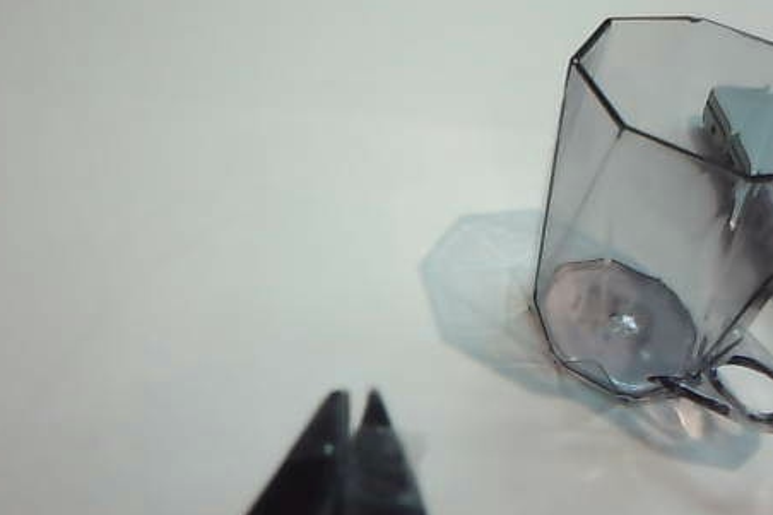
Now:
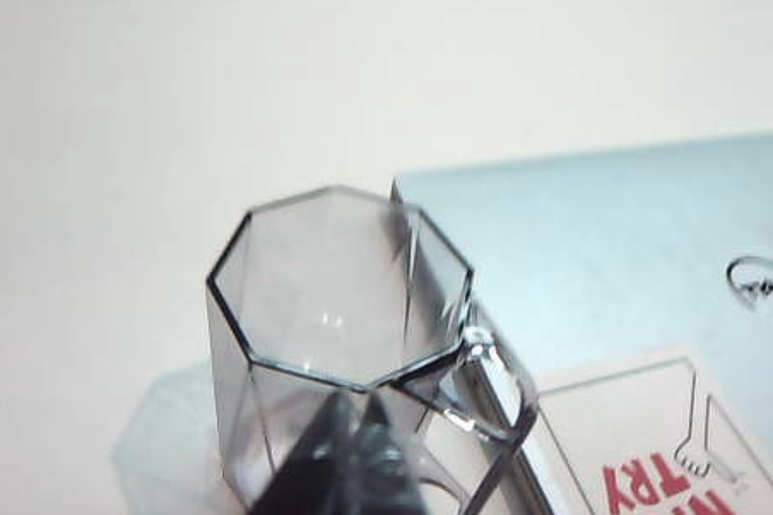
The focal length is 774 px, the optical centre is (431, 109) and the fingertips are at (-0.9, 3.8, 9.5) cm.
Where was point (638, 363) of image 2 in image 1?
out of view
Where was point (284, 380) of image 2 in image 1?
[656, 153]
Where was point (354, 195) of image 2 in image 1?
[719, 28]
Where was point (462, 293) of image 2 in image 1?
out of view
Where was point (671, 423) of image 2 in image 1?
out of view
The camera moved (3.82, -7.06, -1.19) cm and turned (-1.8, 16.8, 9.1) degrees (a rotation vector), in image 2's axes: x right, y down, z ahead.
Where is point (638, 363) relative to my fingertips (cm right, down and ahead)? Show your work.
Match in image 1: out of view, so can't triangulate
Depth by eye ≈ 33.4 cm
Right of the camera = (x − centre x) × depth / focal length = (638 − 431) × 33.4 / 774 = 8.9 cm
Down from the camera = (y − centre y) × depth / focal length = (363 − 109) × 33.4 / 774 = 11.0 cm
From the fingertips = (right, down, depth) − fingertips = (8.9, 11.0, 33.4) − (-0.9, 3.8, 9.5) = (9.8, 7.2, 23.9) cm
Between the fingers? no
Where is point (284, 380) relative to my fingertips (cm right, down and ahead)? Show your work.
Match in image 1: (656, 153)
Lens distortion: small
Corrected for the turn = (656, 153) rotated by (1.8, -16.8, -9.1) degrees = (426, 110)
Shift in y = 110 − 380 = -270 px
Pixels from centre = 110 − 109 = 1 px
Depth = (focal length × move down − pixels from centre × move ahead) / shift = (774 × (-7.06) − 1 × (-1.19)) / (-270) = (-5464.44 − (-1.19)) / (-270) = -5463.25 / (-270) = 20.2 cm
Right of the camera = (x − centre x) × depth / focal length = (284 − 431) × 20.2 / 774 = -3.8 cm
Down from the camera = (y − centre y) × depth / focal length = (380 − 109) × 20.2 / 774 = 7.1 cm
From the fingertips = (right, down, depth) − fingertips = (-3.8, 7.1, 20.2) − (-0.9, 3.8, 9.5) = (-2.9, 3.3, 10.7) cm
Between the fingers? no
